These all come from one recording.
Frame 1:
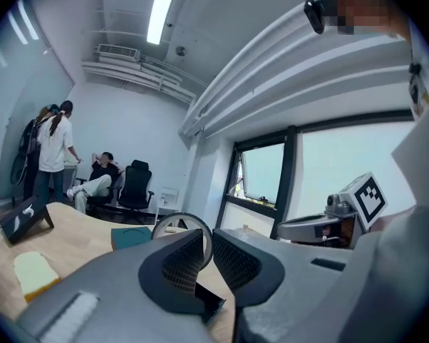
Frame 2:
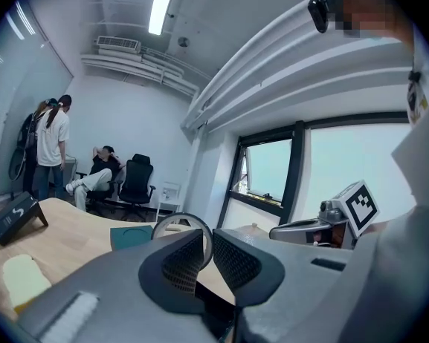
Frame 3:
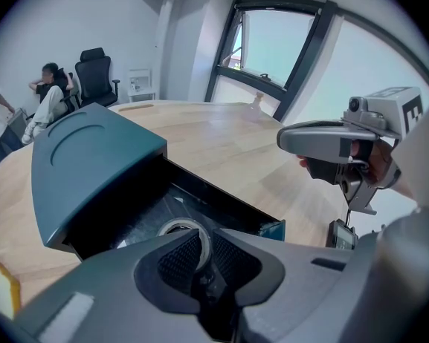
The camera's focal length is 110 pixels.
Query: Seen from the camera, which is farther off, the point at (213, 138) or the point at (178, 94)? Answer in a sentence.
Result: The point at (178, 94) is the farther one.
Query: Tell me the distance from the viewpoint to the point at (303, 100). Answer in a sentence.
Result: I'd say 2.2 feet.
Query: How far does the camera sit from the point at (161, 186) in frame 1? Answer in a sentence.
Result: It's 7.6 feet away.
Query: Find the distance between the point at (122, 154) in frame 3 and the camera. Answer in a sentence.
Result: I'd estimate 0.3 feet.
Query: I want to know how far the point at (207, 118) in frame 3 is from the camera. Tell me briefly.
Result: Looks like 1.2 feet.
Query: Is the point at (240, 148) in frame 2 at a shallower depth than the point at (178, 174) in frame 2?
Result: yes
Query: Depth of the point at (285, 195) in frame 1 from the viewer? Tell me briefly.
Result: Roughly 3.1 feet.
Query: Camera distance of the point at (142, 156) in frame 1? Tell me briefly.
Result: Maybe 6.9 feet.
